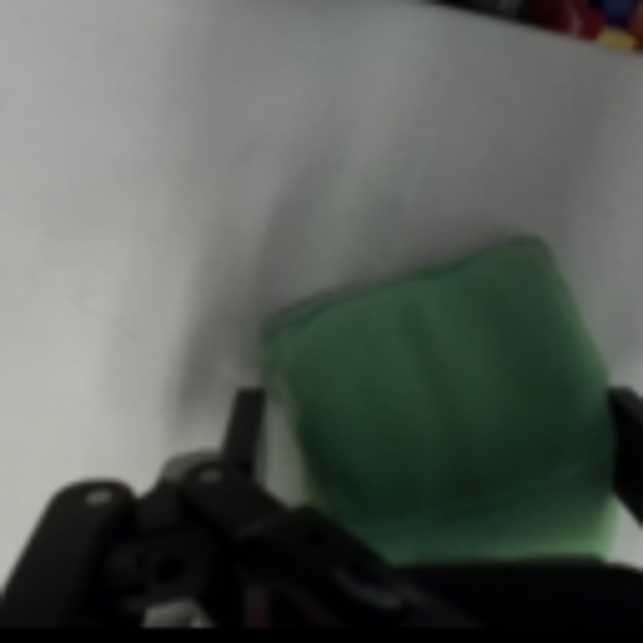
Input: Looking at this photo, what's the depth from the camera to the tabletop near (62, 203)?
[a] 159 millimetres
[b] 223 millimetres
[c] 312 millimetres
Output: a
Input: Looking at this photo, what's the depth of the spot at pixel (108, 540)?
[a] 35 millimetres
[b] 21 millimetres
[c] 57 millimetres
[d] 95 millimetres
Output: d
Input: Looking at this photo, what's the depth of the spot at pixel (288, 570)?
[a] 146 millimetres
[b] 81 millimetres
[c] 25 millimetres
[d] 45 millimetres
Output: b
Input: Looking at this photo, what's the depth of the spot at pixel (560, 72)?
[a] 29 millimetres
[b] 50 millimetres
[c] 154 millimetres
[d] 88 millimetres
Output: c
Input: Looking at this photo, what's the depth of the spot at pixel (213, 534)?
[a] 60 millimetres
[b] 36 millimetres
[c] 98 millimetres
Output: c
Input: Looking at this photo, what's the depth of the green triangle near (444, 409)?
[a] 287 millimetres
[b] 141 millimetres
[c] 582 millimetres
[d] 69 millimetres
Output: b
